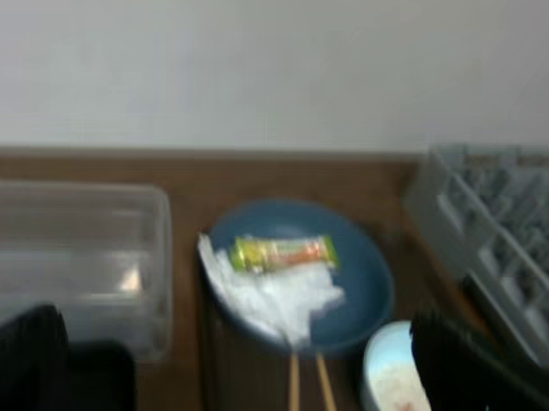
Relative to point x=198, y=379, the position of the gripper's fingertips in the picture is higher.
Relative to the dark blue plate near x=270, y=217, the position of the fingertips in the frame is lower.
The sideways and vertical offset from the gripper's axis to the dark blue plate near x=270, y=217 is 3.9 cm right and 19.6 cm down.
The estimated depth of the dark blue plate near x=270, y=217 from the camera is 51.6 cm.
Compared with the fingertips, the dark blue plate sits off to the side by 3.9 cm right.
